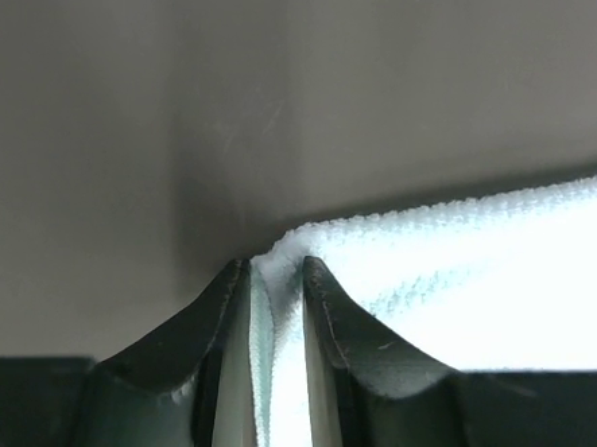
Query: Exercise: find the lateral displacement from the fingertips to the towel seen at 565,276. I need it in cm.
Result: right 10.5 centimeters
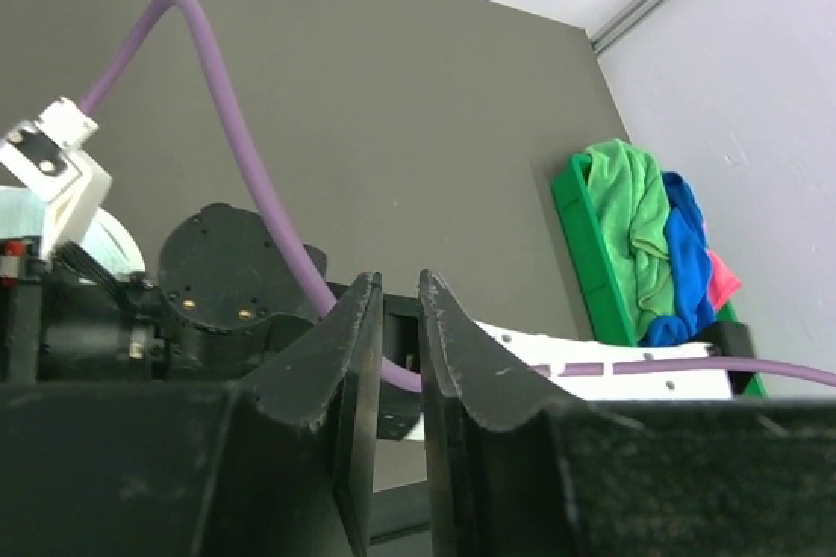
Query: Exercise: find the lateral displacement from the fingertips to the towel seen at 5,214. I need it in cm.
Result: left 26.2 centimeters
